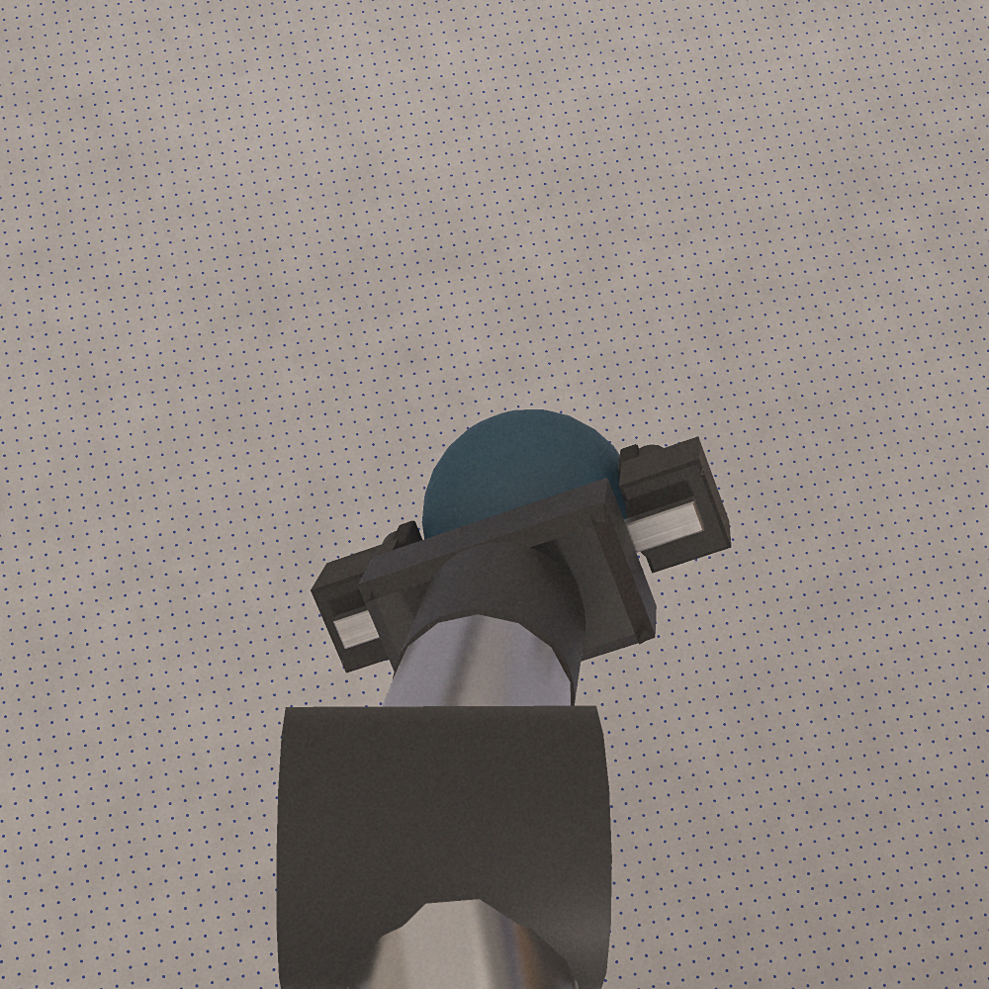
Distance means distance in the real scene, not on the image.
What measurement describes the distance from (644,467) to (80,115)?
1280 millimetres

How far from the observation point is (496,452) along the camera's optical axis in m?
0.51

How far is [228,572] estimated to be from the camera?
1.49 m

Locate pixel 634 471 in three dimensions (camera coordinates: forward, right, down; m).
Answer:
(0.484, 0.039, -0.006)

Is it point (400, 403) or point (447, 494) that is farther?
point (400, 403)

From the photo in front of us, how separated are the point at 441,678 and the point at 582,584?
0.308 feet

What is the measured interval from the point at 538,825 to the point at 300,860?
1.67 inches

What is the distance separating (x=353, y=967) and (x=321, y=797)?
3.2cm

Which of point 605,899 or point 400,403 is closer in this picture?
point 605,899

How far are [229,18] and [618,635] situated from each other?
1.36 metres

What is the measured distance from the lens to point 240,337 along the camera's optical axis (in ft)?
5.13

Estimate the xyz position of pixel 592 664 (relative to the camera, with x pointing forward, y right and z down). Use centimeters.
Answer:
(147.4, 8.4, 14.4)

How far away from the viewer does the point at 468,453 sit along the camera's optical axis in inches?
20.12

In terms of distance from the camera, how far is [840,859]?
142.6cm

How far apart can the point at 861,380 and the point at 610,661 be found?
358 mm

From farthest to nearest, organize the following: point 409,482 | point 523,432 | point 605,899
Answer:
1. point 409,482
2. point 523,432
3. point 605,899

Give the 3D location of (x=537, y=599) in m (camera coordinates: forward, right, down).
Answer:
(0.410, 0.010, 0.025)

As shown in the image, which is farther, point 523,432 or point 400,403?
point 400,403

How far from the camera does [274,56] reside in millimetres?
1672

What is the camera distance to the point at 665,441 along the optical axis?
1.55m

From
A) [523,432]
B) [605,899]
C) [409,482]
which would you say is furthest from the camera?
[409,482]

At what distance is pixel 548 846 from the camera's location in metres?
0.31

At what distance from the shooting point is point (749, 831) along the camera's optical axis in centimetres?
143.1
